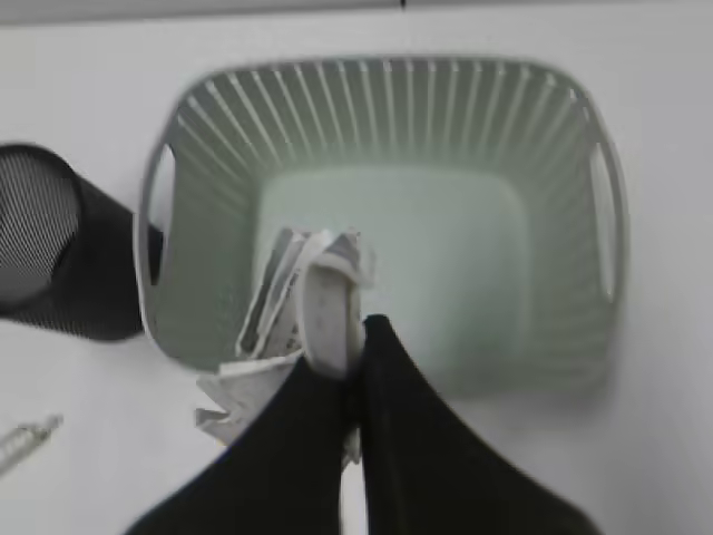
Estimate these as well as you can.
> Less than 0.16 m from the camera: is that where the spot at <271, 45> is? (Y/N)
N
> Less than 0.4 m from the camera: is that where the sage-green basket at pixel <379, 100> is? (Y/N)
Y
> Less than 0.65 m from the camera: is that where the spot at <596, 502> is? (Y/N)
Y
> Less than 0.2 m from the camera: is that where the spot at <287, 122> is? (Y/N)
N
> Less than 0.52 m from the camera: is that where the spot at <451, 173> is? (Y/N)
Y
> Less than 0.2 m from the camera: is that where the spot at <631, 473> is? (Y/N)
N
